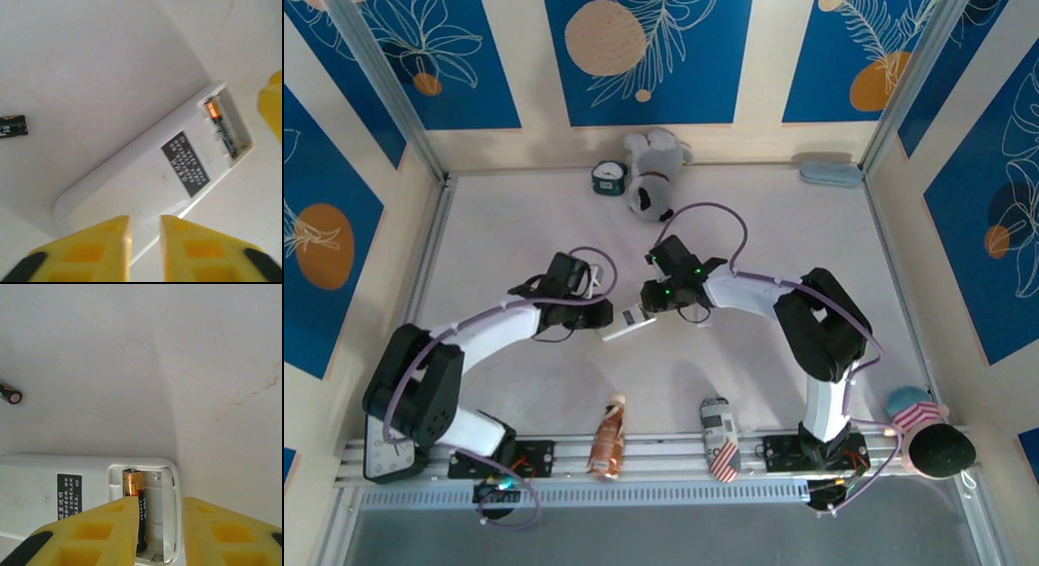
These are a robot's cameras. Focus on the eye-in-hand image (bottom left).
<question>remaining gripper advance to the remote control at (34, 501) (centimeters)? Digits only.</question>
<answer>3.2</answer>
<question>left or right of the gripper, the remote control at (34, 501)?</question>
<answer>left</answer>
